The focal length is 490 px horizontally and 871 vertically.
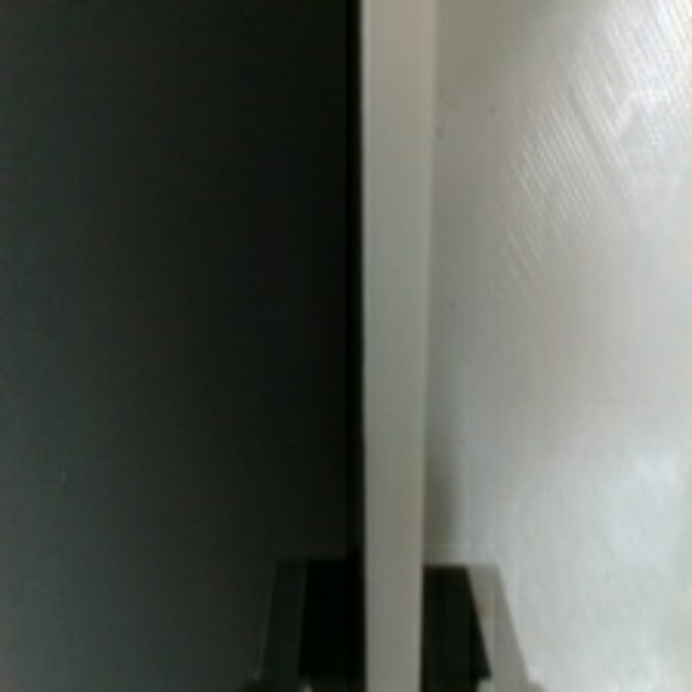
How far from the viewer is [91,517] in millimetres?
113

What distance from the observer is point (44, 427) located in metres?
0.108

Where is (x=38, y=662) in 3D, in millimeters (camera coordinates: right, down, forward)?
(-80, 46, 124)

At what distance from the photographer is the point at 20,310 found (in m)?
0.102

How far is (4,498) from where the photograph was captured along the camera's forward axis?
11.3cm

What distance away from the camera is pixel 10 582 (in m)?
0.119

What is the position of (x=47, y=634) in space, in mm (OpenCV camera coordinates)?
(-76, 41, 122)

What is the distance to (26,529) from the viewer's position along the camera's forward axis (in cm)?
11.5

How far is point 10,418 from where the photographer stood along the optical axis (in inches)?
4.25

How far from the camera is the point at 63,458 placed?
110 millimetres

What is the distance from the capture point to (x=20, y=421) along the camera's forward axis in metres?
0.108
